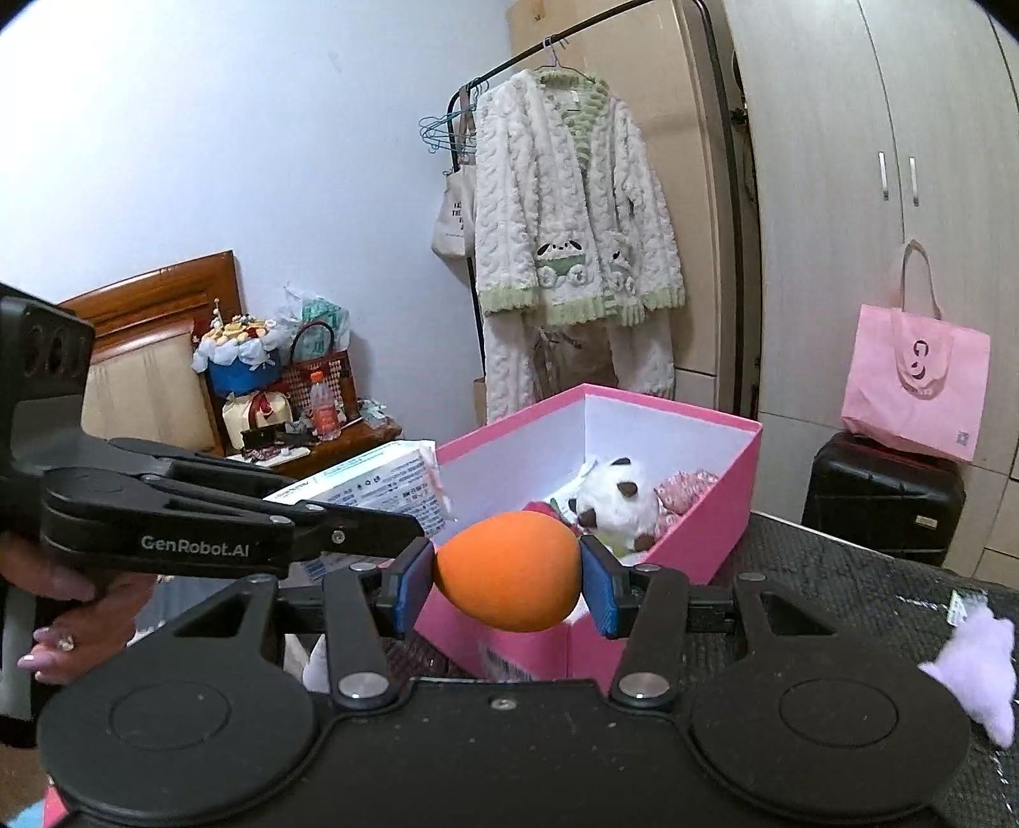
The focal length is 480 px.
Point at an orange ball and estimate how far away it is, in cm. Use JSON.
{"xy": [511, 571], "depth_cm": 12.2}
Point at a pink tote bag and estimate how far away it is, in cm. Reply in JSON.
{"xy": [904, 355], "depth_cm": 66.6}
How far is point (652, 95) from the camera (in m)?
1.01
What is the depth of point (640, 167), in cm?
100.9
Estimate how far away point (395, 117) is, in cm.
125.4
